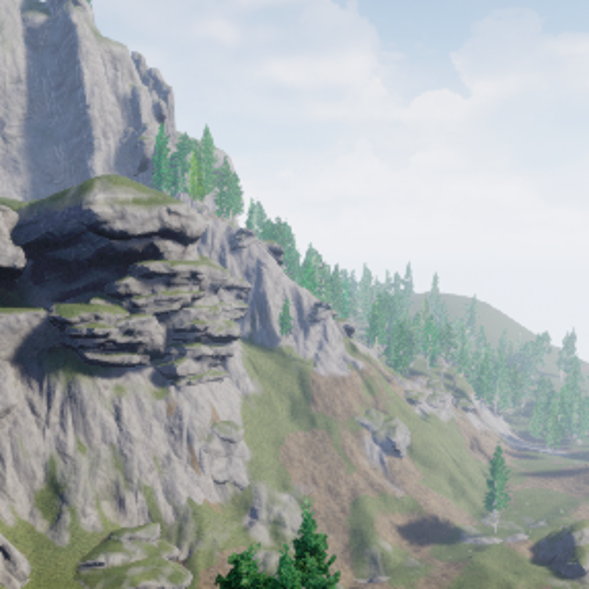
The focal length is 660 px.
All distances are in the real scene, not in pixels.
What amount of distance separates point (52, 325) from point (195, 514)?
92.3ft

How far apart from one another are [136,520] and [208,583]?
11841 millimetres

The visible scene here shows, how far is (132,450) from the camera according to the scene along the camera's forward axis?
78853 millimetres

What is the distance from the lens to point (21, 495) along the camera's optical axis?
7129 centimetres

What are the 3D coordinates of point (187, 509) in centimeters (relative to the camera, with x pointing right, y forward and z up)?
(-1286, 7719, -2659)

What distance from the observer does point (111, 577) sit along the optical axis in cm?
6495

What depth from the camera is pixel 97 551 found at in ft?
224

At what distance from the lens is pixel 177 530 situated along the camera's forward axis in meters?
75.2

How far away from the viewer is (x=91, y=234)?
269 feet

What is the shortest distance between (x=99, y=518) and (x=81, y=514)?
2.05m

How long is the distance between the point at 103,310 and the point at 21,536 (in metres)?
27.6

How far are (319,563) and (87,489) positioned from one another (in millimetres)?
41246

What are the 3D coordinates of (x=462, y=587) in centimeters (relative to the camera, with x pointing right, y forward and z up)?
(1992, 7156, -3490)

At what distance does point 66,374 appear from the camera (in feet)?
261

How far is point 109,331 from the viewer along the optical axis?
80.5 metres

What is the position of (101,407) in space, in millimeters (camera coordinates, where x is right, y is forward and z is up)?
(-23125, 79877, -14360)
